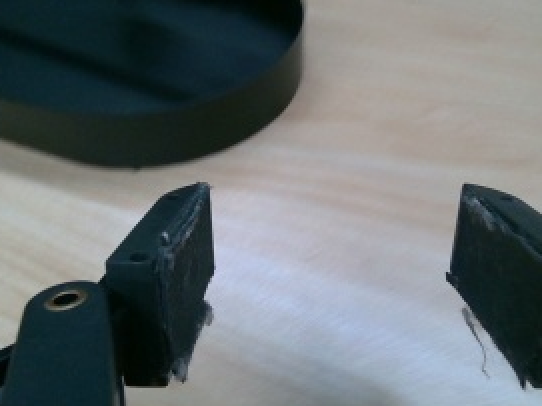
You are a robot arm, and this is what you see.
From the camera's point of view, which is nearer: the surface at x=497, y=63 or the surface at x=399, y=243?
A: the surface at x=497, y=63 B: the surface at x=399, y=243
B: the surface at x=399, y=243

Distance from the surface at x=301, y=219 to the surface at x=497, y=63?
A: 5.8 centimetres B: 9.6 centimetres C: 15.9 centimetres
C: 15.9 centimetres

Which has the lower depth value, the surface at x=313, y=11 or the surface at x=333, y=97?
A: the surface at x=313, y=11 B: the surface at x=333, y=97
B: the surface at x=333, y=97

